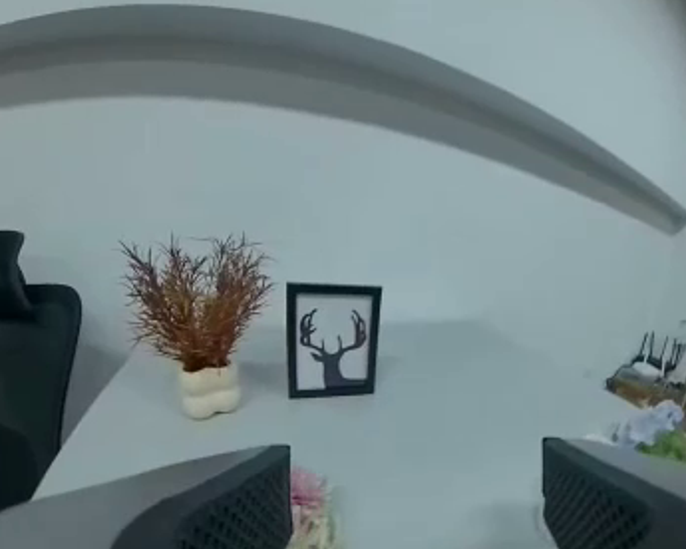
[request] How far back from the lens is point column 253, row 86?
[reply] The camera is 70.3 centimetres from point column 253, row 86.
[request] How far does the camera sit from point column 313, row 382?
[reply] I'd estimate 49.7 centimetres.
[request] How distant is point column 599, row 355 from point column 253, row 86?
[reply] They're about 192.0 centimetres apart.
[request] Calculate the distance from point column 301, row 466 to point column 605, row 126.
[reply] My estimate is 133.5 centimetres.
